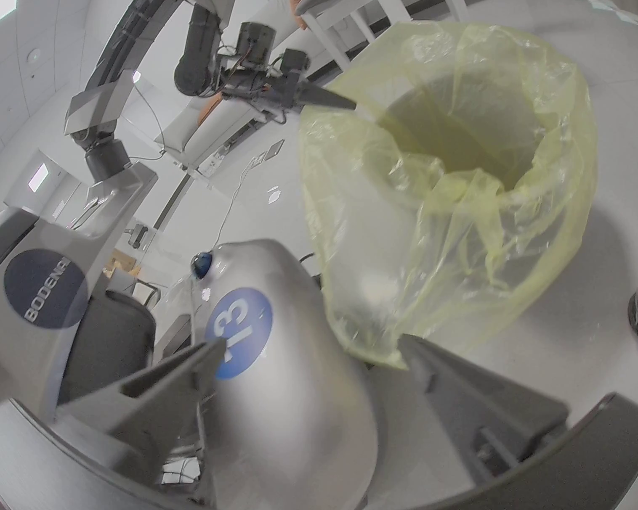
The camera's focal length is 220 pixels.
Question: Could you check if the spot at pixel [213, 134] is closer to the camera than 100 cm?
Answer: No

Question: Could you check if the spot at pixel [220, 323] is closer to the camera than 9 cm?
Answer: No

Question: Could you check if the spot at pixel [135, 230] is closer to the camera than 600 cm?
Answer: Yes

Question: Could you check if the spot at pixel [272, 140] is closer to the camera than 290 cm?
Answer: Yes

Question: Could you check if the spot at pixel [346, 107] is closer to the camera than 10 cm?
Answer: No

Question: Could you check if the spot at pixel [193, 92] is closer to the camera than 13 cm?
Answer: No

